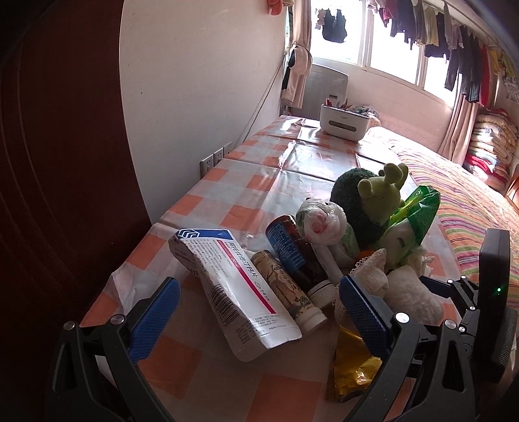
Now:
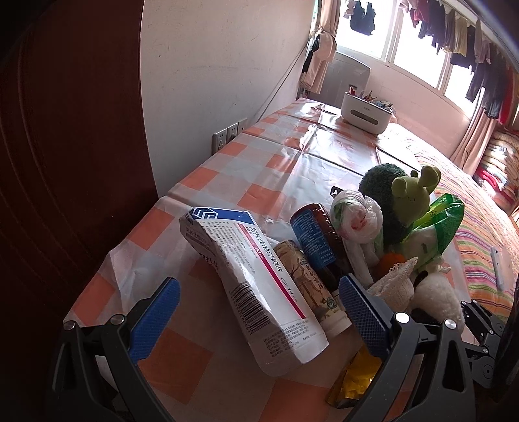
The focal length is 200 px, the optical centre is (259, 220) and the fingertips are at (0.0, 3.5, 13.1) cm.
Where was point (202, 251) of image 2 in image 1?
[189, 266]
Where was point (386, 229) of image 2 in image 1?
[358, 230]
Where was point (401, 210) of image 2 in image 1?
[371, 210]
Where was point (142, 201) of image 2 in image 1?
[137, 229]
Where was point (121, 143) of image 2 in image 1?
[114, 179]
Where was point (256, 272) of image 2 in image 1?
[231, 278]
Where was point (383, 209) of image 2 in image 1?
[350, 211]
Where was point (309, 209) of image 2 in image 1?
[280, 221]
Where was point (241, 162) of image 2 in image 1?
[223, 185]
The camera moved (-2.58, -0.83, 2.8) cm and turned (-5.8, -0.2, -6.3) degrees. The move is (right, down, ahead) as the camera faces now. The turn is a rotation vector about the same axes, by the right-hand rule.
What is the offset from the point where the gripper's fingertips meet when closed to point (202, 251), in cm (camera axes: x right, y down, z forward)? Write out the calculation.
Same point in image 1: (189, 266)
Lens distortion: too large to triangulate
Estimated depth ≈ 16.1 cm
Right of the camera ≈ -4.8 cm
Down from the camera ≈ 2.6 cm
From the fingertips = (right, down, depth) − fingertips = (-4.8, 2.6, 16.1) − (0.0, 3.5, 13.1) = (-4.8, -0.9, 3.0) cm
Between the fingers? no
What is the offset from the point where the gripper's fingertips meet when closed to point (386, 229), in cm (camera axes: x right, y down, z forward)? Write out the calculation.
Same point in image 1: (358, 230)
Lens distortion: too large to triangulate
Estimated depth ≈ 20.9 cm
Right of the camera ≈ 15.6 cm
Down from the camera ≈ 1.1 cm
From the fingertips = (right, down, depth) − fingertips = (15.6, 1.1, 20.9) − (0.0, 3.5, 13.1) = (15.6, -2.4, 7.8) cm
Between the fingers? no
